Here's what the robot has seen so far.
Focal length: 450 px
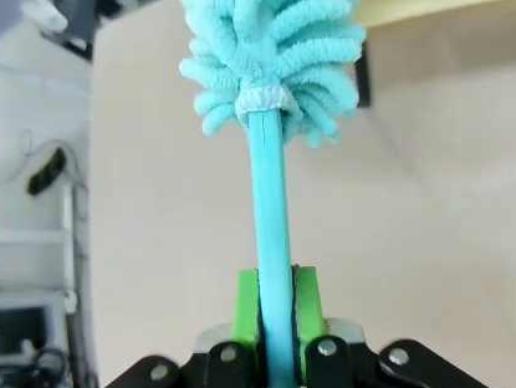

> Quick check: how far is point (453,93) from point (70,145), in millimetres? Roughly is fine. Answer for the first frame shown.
2023 mm
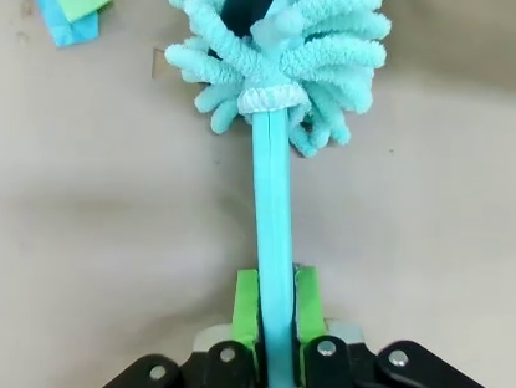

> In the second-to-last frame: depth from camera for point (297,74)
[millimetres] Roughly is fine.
130 mm
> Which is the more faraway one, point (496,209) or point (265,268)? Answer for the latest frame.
point (496,209)
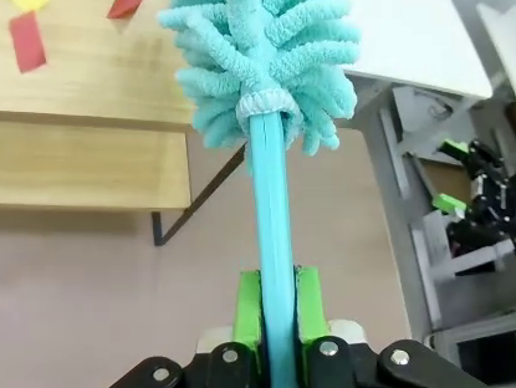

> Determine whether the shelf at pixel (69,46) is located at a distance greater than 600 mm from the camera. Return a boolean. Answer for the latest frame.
false
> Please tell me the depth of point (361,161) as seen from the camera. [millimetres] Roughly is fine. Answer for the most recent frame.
822 mm
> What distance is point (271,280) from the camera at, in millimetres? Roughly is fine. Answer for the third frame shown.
123 mm
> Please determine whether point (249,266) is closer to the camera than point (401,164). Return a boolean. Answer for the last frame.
true
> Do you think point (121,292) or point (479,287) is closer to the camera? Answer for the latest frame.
point (121,292)
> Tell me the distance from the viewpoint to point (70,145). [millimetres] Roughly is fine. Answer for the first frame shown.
2066 mm
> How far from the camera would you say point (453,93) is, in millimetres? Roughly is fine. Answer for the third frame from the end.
367 mm
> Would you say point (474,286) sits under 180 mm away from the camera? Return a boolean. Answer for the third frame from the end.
false
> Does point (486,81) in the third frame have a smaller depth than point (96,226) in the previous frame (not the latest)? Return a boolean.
false
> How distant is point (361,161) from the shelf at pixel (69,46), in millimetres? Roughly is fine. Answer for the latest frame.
637 mm
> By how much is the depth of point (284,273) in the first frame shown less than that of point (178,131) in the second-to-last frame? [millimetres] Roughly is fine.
35 mm
